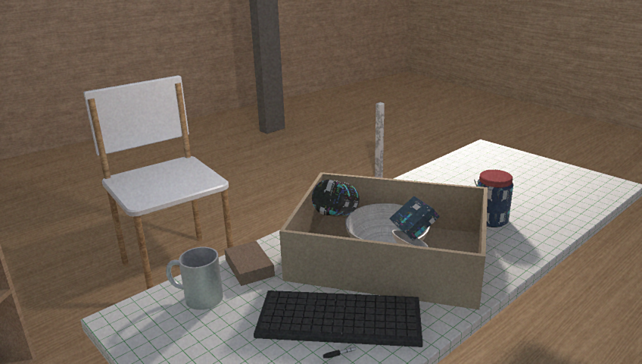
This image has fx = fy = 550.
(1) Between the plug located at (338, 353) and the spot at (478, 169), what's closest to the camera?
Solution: the plug located at (338, 353)
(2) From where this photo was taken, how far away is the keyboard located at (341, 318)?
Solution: roughly 1.01 m
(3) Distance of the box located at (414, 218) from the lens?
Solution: roughly 1.12 m
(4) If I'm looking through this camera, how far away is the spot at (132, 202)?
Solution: roughly 2.19 m
